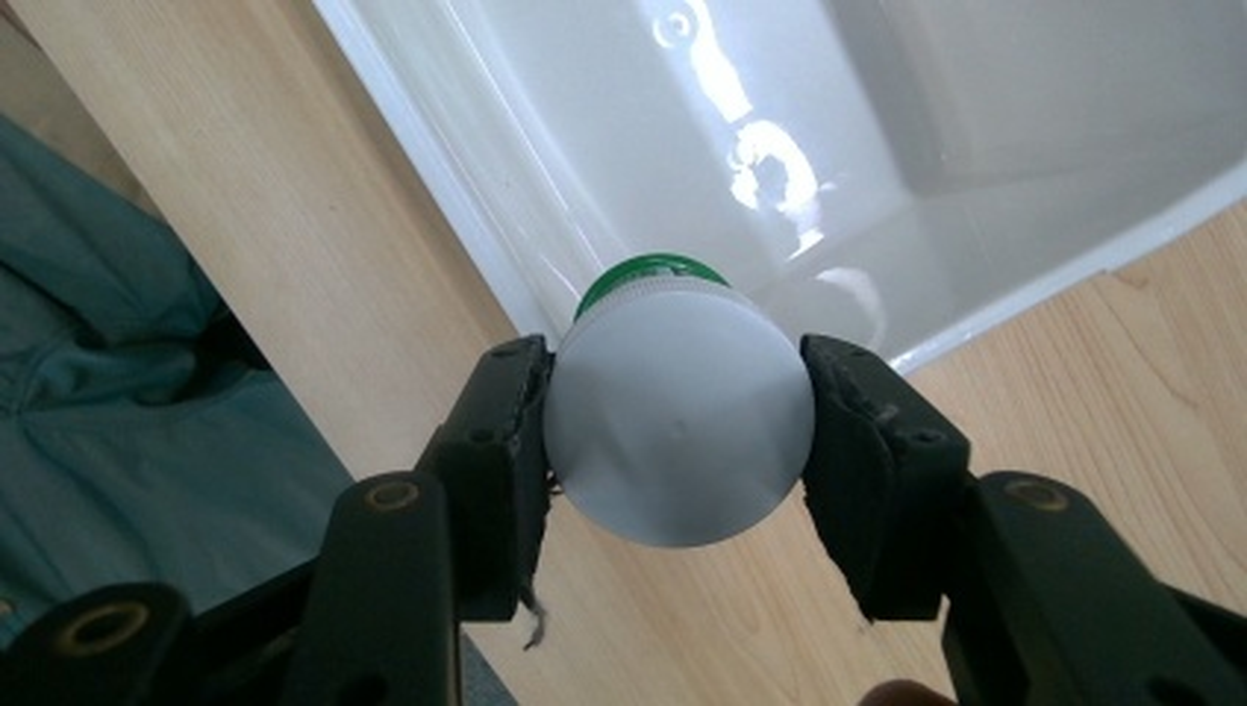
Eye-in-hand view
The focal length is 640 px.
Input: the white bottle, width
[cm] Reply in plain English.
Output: The true width of the white bottle is 3.9cm.
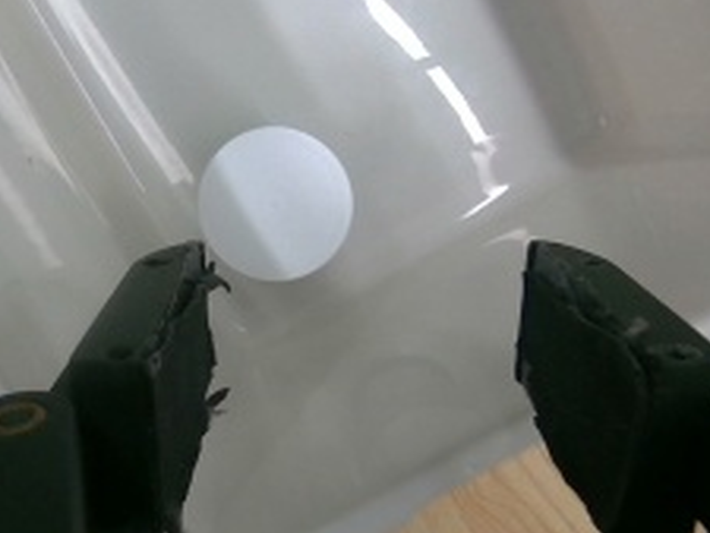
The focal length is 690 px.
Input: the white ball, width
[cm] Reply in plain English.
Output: The true width of the white ball is 4.0cm.
